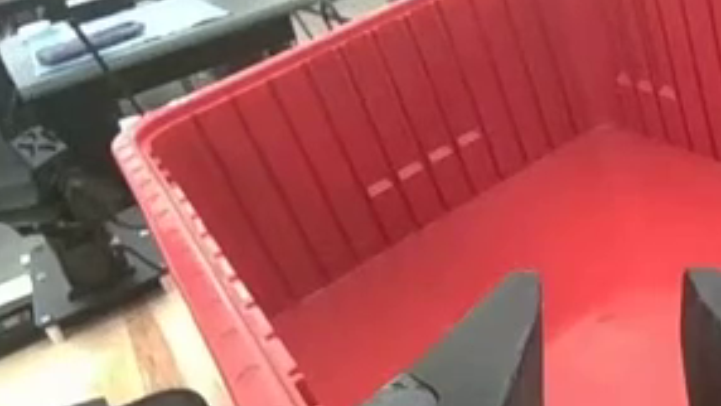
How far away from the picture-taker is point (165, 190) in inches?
20.65

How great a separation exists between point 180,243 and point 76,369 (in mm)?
391

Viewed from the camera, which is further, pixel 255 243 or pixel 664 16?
pixel 255 243

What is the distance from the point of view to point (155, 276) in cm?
87.0

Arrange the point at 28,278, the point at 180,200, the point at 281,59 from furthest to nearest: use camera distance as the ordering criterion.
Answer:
the point at 28,278 → the point at 281,59 → the point at 180,200

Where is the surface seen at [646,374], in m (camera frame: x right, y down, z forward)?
(0.184, 0.112, 0.509)

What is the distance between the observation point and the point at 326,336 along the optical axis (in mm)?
690

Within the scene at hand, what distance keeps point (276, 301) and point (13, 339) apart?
27.6 centimetres

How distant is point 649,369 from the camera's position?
0.512 m

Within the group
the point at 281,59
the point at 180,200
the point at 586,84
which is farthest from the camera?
the point at 586,84

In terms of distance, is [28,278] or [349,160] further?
[28,278]

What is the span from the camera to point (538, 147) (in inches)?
31.44

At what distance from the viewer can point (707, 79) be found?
62.7 centimetres

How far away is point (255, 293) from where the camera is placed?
73.7cm

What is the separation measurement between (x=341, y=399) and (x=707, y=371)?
537 millimetres

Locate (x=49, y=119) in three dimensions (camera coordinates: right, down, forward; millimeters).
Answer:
(-429, -121, 1266)

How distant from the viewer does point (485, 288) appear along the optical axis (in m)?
0.662

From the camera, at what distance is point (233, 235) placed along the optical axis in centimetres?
71.2

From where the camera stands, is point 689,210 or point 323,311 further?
point 323,311

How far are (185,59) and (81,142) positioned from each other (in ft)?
0.617

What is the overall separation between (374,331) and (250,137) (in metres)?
0.185

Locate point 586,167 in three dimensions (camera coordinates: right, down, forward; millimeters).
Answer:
(213, -33, 752)

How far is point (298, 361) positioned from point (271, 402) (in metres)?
0.370
